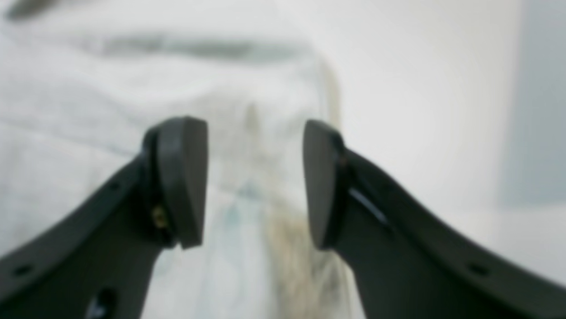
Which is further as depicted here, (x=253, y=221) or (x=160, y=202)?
(x=253, y=221)

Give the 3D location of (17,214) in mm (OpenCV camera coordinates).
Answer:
(-151, 31, 159)

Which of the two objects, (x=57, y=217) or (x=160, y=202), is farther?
(x=57, y=217)

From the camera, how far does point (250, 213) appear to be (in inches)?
6.57

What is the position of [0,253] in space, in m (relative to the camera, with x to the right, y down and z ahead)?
(-0.156, 0.052, 0.153)

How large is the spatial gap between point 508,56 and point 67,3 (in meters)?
0.282

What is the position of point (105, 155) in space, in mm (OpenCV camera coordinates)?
(-103, -2, 169)

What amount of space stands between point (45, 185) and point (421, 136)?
8.61 inches

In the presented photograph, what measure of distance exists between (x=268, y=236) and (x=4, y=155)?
0.164 meters

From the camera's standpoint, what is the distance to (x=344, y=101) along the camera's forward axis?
18.6cm

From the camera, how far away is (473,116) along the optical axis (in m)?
0.188

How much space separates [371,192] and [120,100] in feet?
0.523

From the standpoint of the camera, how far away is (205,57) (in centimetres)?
18.7

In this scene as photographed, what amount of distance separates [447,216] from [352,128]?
69 millimetres

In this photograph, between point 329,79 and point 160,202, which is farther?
point 329,79

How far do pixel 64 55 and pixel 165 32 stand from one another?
0.215ft

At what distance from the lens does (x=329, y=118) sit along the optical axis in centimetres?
18.3

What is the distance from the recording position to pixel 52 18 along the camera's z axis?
0.188 metres

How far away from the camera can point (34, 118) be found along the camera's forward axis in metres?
0.172

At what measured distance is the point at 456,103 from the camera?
0.623 feet

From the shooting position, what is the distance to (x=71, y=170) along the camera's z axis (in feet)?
0.547
